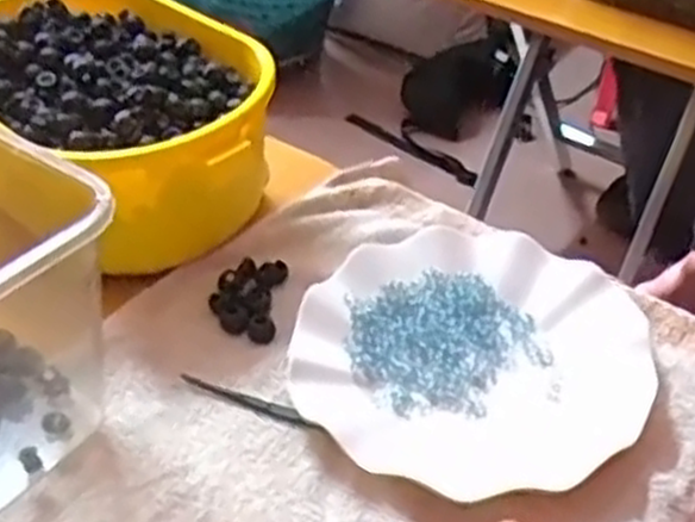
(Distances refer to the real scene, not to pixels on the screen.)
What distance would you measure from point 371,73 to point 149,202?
4.042 ft

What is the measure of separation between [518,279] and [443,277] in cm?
4.4

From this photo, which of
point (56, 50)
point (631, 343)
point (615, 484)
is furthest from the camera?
point (56, 50)

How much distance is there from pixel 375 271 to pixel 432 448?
121mm

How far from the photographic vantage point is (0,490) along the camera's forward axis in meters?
0.448

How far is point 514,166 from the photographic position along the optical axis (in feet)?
5.167

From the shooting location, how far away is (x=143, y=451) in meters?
0.466

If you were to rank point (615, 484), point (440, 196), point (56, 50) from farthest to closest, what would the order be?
point (440, 196) → point (56, 50) → point (615, 484)

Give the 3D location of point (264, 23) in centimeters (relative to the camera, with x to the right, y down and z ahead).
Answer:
(-14.4, -41.3, 163.6)

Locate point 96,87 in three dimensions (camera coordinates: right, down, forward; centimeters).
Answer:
(-15.3, -10.6, 57.7)

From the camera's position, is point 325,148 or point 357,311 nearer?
point 357,311

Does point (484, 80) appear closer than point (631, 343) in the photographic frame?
No

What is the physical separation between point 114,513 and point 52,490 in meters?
0.035

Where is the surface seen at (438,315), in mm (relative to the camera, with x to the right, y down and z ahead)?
(51, 30, 525)

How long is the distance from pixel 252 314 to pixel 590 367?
187 millimetres

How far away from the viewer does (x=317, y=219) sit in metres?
0.606

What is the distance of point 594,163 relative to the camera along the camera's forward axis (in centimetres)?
150.0

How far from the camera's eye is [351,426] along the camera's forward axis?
461mm

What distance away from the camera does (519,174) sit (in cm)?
158.5

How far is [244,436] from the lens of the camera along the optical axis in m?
0.481

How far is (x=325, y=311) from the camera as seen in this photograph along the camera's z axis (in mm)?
514

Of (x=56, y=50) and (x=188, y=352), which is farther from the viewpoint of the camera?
(x=56, y=50)

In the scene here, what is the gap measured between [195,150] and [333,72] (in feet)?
4.029
